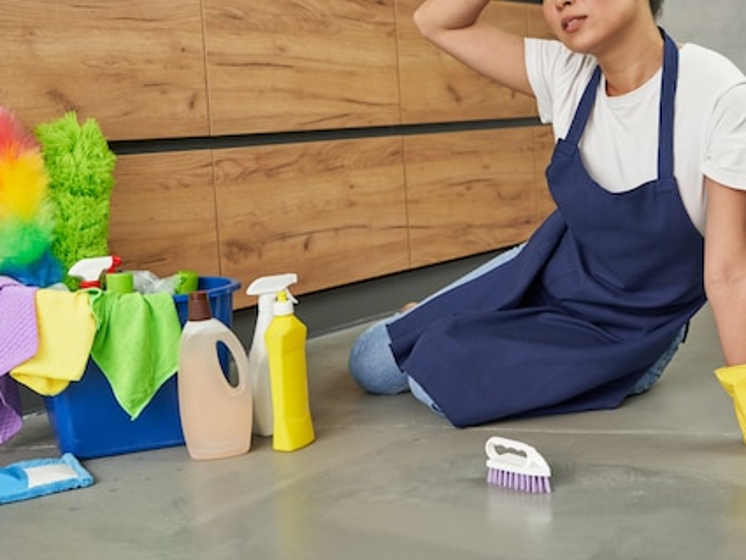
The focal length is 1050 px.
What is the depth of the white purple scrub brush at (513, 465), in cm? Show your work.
Edges: (486, 458), (551, 473)
True size across the line of sight: about 9.5 cm
Size in the image = sqrt((551 - 486)^2 + (473 - 458)^2) = 67 px
Depth = focal length * true size / size in the image = 1050 * 9.5 / 67 = 148.9 cm
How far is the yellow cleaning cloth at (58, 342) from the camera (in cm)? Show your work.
Edges: (75, 291), (42, 395)
True size across the line of sight: about 17.5 cm
Size in the image = sqrt((75 - 42)^2 + (395 - 291)^2) = 109 px
Depth = focal length * true size / size in the image = 1050 * 17.5 / 109 = 168.6 cm
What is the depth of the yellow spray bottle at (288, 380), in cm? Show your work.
Edges: (282, 290), (295, 451)
True size across the line of sight: about 26.8 cm
Size in the image = sqrt((295 - 282)^2 + (451 - 290)^2) = 162 px
Depth = focal length * true size / size in the image = 1050 * 26.8 / 162 = 173.7 cm
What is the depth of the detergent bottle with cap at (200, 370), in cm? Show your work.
Edges: (201, 290), (218, 459)
True size across the line of sight: about 27.7 cm
Size in the image = sqrt((218 - 201)^2 + (459 - 290)^2) = 170 px
Depth = focal length * true size / size in the image = 1050 * 27.7 / 170 = 171.1 cm
